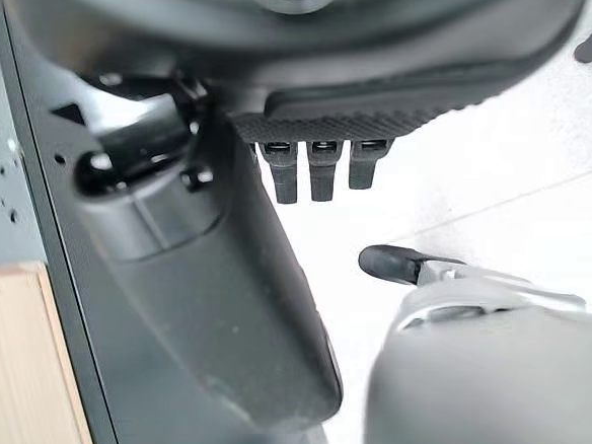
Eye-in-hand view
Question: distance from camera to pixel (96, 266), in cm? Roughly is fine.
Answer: about 30 cm

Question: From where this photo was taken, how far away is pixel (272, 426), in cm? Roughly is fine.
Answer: about 9 cm

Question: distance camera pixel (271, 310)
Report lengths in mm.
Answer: about 71 mm

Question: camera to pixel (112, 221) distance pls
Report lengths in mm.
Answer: about 52 mm

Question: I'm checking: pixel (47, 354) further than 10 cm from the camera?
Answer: yes

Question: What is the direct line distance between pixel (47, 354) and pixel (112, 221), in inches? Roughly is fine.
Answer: about 11 in

